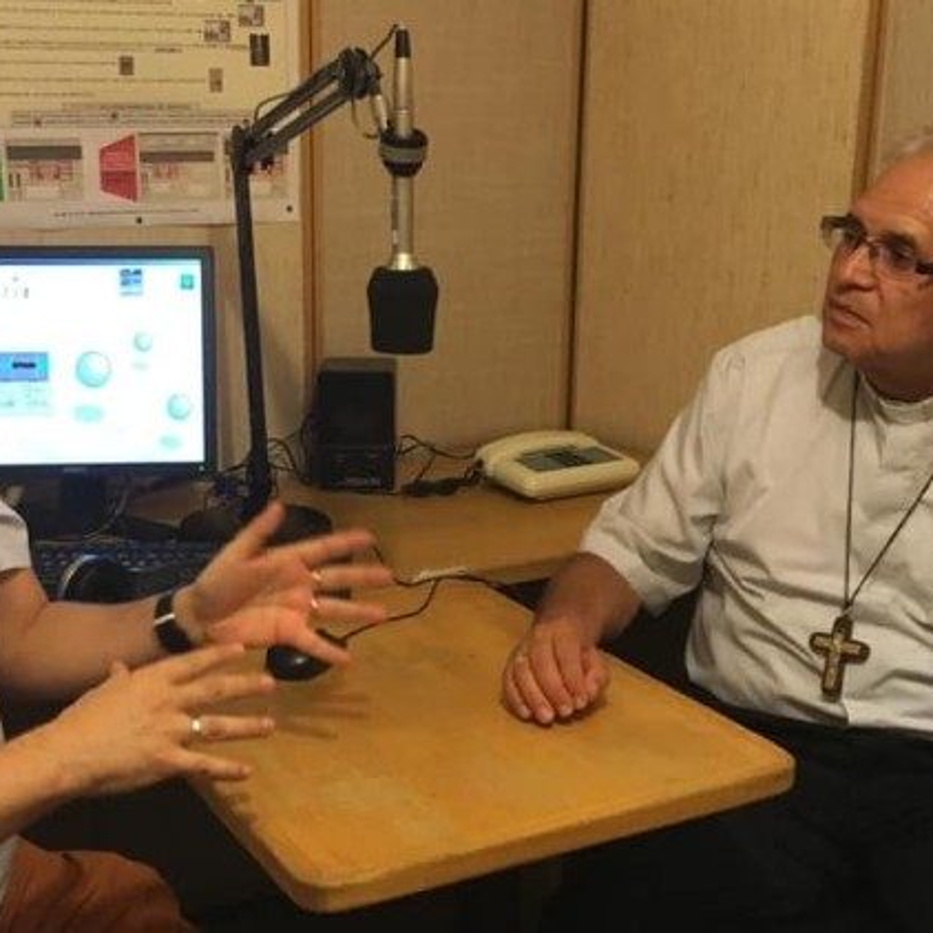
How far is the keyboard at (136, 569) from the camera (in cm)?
198.7
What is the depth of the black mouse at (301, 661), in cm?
161.0
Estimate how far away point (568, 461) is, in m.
2.432
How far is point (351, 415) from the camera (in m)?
2.412
